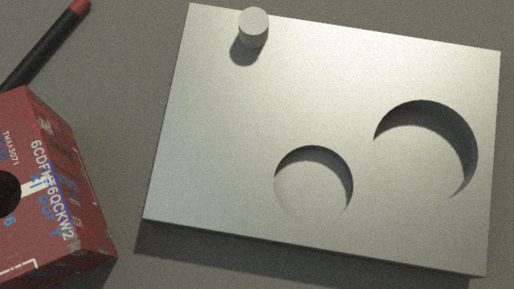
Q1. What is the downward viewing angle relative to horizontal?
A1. 76 deg.

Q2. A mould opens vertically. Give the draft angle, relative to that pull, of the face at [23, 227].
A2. 90 deg.

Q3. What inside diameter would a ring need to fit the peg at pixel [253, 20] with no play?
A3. 0.6 inches.

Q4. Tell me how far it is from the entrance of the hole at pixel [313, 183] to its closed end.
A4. 0.3 inches.

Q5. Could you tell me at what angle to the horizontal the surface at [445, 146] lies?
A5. 0 deg.

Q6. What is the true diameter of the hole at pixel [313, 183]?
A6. 1.4 inches.

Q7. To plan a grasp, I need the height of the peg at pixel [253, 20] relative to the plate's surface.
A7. 0.6 inches.

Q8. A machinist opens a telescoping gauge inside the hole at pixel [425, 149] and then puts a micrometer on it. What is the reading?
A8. 1.9 inches.

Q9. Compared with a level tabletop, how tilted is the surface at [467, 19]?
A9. 0 deg.

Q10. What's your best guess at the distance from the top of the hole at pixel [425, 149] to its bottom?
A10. 0.5 inches.

